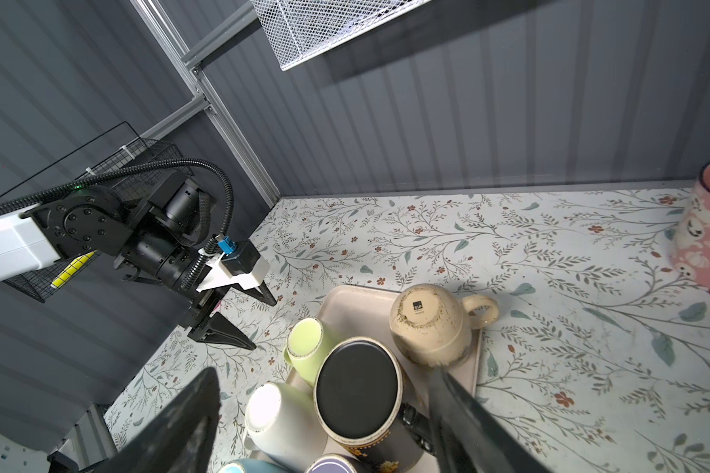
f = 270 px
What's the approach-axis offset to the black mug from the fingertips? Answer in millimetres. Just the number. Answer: 102
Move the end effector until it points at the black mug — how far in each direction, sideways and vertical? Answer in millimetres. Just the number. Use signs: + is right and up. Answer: (40, -170)
